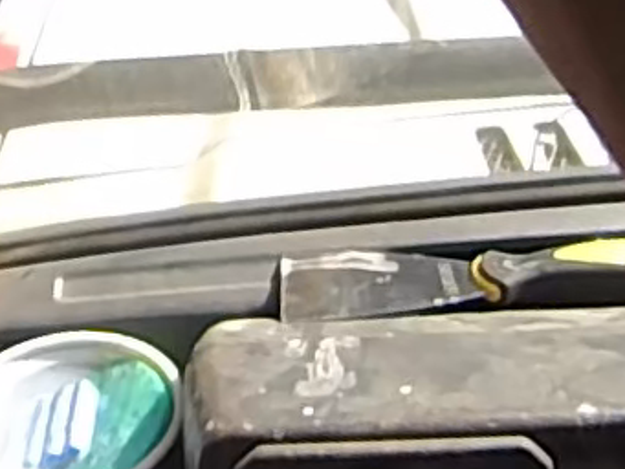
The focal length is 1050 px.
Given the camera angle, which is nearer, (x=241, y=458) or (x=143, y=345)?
(x=241, y=458)

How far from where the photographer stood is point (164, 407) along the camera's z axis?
0.487 m

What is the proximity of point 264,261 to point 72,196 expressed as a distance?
0.280 metres

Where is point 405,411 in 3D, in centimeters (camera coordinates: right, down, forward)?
(3.3, 6.5, 39.4)

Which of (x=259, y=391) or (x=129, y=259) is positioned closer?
(x=259, y=391)

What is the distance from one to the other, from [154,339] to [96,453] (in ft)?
0.231

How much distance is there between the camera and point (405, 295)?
1.721ft

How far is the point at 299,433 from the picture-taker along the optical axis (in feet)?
1.261

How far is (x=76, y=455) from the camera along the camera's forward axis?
1.579 ft

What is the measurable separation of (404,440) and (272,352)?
0.083 metres

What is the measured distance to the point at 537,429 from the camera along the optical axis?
388 mm

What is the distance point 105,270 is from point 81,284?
1.6 cm

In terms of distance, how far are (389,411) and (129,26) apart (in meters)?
0.718

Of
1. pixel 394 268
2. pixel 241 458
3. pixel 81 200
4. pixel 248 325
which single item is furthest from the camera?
pixel 81 200

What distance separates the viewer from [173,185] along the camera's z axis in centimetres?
77.4

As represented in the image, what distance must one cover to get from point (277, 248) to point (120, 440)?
0.145 meters

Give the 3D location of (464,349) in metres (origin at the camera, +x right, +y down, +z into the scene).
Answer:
(0.062, 0.047, 0.447)

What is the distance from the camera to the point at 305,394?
1.332ft

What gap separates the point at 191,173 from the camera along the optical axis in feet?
2.549

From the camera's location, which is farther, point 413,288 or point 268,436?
point 413,288

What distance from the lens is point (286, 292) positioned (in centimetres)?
53.0

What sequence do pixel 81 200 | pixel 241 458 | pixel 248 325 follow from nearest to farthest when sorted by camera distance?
pixel 241 458, pixel 248 325, pixel 81 200

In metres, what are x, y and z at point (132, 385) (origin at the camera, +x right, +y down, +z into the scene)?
(-0.088, 0.074, 0.508)
